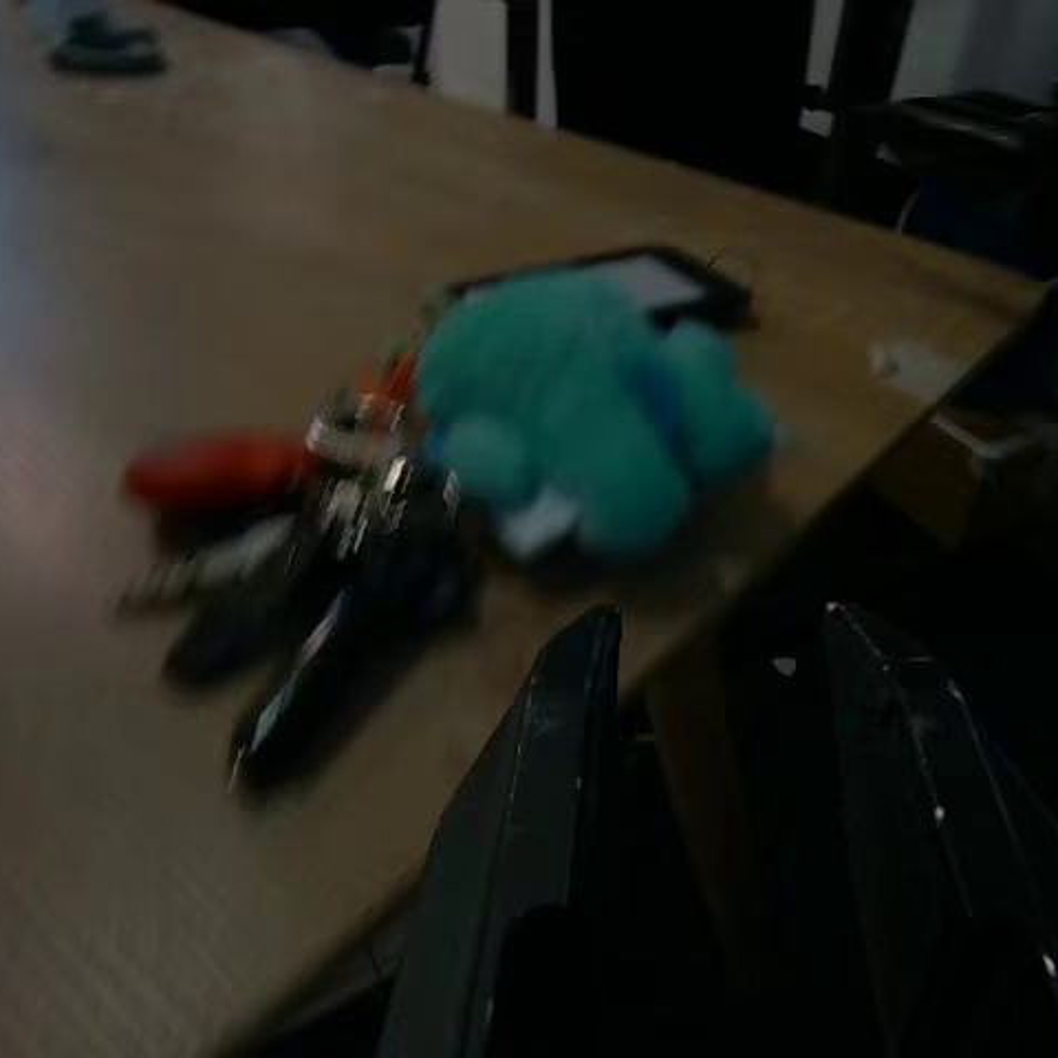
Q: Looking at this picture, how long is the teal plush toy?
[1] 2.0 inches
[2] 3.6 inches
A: 2
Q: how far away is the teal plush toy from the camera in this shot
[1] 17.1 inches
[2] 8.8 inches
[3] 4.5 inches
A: 2
